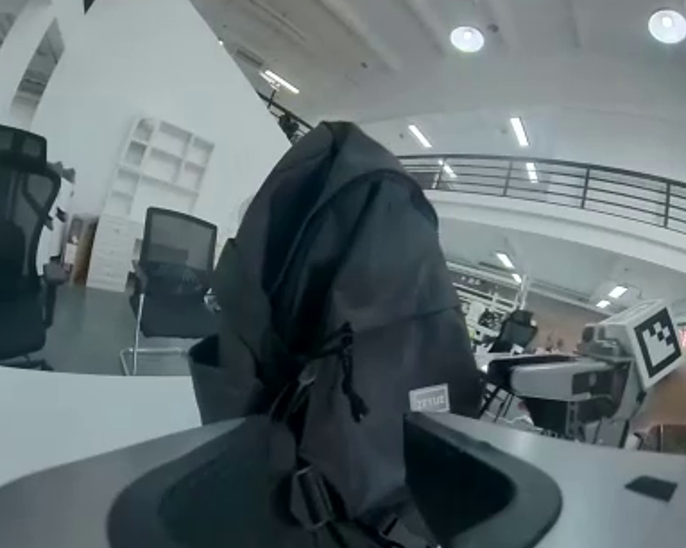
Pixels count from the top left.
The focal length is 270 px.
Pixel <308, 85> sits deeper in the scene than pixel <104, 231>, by 522 centimeters.
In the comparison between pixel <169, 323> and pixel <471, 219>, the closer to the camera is pixel <169, 323>.
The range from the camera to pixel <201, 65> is 262 centimeters.
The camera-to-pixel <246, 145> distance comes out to 334 centimeters.
